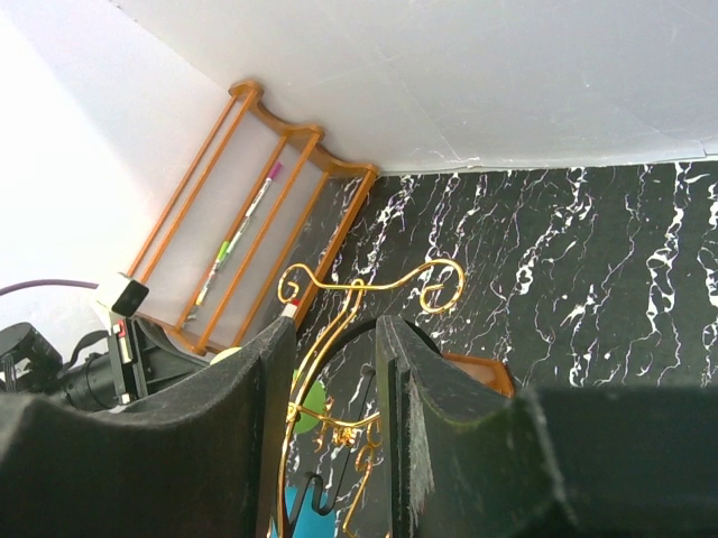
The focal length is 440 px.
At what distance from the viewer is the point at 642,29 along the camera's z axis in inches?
17.04

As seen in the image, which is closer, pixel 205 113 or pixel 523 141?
pixel 523 141

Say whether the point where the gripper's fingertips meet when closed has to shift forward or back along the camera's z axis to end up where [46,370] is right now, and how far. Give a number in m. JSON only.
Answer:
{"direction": "forward", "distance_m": 0.294}

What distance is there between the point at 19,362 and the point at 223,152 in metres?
0.589

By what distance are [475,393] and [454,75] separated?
605 mm

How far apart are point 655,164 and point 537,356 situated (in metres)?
0.287

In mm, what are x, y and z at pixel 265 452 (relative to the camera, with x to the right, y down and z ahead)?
(-22, 41, 100)

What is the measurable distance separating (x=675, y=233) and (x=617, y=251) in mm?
62

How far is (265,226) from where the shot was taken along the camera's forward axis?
2.905ft

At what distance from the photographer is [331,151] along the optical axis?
0.966m

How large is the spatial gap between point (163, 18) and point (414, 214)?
21.78 inches

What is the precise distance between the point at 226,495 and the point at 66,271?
858mm

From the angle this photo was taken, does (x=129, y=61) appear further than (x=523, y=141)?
Yes

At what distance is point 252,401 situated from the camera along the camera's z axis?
3.45 inches

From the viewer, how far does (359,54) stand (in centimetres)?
64.2

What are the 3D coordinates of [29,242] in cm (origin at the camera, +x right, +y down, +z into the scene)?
(-55.2, -5.1, 73.0)

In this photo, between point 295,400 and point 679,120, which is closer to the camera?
point 295,400

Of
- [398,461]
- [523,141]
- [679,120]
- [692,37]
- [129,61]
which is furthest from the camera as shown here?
[129,61]

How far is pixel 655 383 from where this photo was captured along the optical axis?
18.04 inches

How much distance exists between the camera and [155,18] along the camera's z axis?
2.495 feet

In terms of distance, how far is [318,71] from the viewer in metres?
0.720

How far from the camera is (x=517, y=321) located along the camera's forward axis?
0.589 metres

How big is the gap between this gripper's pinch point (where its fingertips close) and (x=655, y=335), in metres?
0.468

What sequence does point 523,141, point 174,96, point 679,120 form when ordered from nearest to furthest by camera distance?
point 679,120, point 523,141, point 174,96

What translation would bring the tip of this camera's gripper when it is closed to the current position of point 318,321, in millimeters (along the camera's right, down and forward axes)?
(-73, 77, 712)

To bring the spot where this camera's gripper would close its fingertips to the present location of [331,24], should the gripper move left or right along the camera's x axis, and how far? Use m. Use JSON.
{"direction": "left", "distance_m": 0.031}

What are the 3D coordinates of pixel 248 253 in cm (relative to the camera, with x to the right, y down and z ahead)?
(-22.7, -3.9, 89.9)
